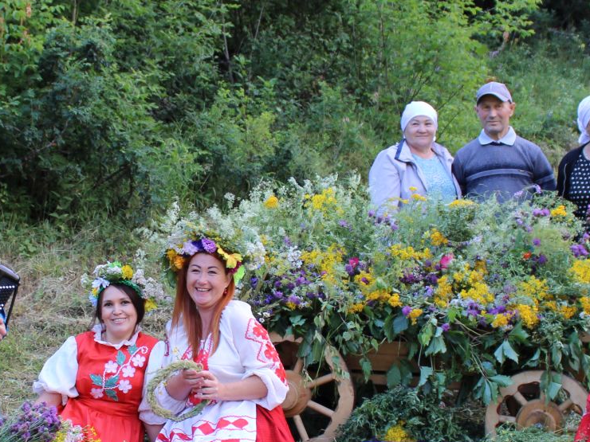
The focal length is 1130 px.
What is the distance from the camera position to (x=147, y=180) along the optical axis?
9685 mm

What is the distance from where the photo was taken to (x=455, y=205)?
6248 millimetres

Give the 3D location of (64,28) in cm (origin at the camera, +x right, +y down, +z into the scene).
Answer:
(-190, -160, 926)

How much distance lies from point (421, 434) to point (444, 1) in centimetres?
903

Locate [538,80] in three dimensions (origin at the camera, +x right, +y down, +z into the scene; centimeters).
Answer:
(326, -188, 1602)

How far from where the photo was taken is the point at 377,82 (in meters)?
12.9

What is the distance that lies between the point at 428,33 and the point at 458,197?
5.56m

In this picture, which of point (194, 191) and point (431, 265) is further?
point (194, 191)

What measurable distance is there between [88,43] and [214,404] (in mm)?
4886

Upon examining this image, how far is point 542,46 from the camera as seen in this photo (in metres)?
17.5

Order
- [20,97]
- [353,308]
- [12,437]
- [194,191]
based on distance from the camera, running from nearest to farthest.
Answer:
[12,437], [353,308], [20,97], [194,191]

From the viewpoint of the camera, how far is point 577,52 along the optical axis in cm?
1776

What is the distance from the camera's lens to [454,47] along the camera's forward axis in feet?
40.1

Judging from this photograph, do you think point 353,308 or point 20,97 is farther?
point 20,97

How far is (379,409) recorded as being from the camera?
5.90 m

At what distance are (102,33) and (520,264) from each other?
4766 mm

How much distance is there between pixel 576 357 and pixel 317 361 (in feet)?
4.34

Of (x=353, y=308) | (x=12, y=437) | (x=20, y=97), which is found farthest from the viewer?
(x=20, y=97)

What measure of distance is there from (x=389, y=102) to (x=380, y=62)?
0.45 meters

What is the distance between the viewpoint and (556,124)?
14398 mm

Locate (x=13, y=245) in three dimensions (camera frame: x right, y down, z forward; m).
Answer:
(-2.34, 0.20, 9.18)

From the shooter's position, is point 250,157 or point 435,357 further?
point 250,157

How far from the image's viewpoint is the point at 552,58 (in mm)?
17462
